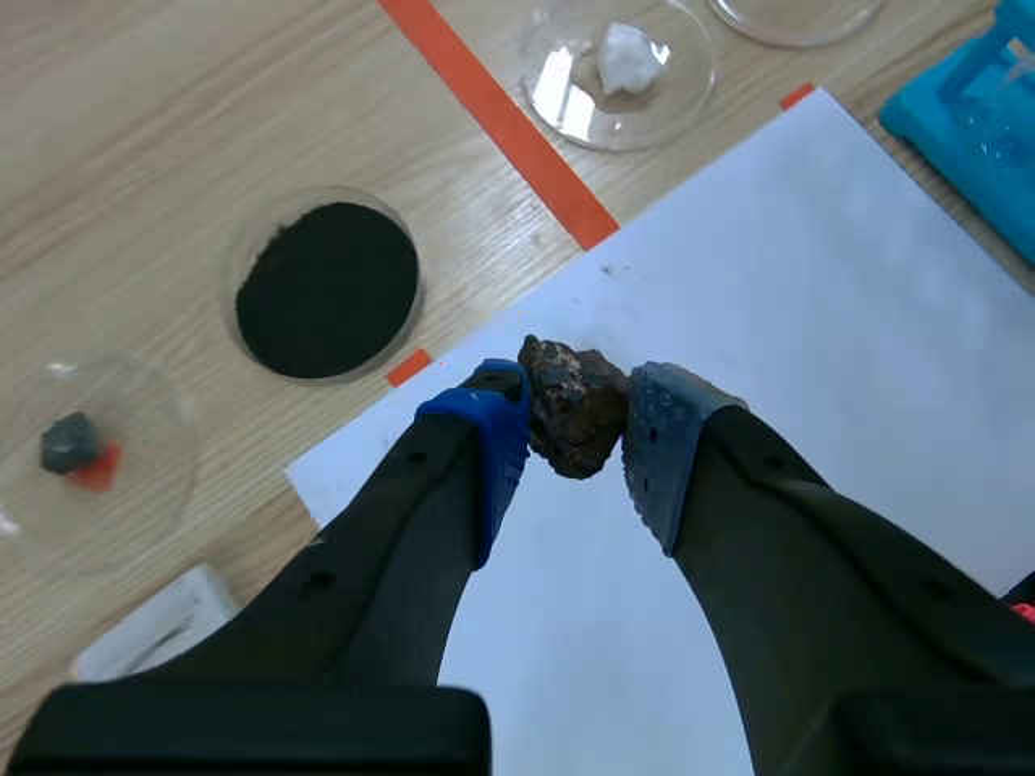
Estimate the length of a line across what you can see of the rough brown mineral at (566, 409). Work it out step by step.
True size ≈ 2.9 cm
Endpoints: (553, 469), (580, 351)
Size in pixels = √((580 - 553)² + (469 - 351)²) = 121 px
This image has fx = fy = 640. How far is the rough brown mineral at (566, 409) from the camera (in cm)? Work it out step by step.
Distance from the camera = focal length · true size / size in pixels = 640 · 2.9 / 121 = 15.3 cm
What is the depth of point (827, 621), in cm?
8.3
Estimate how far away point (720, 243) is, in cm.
27.9
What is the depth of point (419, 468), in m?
0.103
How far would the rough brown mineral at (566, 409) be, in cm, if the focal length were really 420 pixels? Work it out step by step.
Distance from the camera = focal length · true size / size in pixels = 420 · 2.9 / 121 = 10.1 cm
